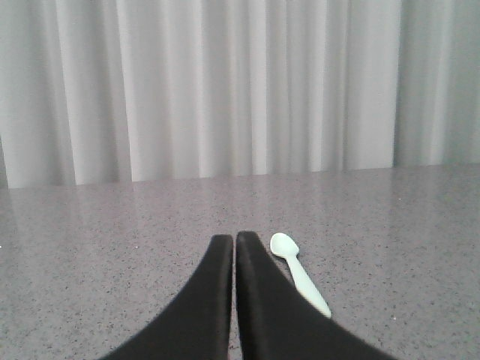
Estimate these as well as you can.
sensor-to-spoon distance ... 43.6cm
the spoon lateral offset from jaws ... 6.5cm to the right
